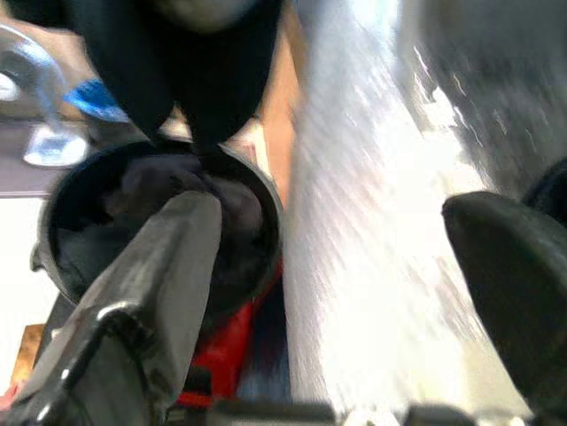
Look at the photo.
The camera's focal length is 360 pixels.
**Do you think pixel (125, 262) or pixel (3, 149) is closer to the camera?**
Pixel (125, 262)

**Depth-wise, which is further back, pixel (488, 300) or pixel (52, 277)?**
Pixel (52, 277)

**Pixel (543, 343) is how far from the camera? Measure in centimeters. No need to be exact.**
7cm

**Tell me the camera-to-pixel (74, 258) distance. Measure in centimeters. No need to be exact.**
41cm

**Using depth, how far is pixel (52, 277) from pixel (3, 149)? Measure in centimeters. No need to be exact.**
70cm

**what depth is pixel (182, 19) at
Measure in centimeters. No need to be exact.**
23cm

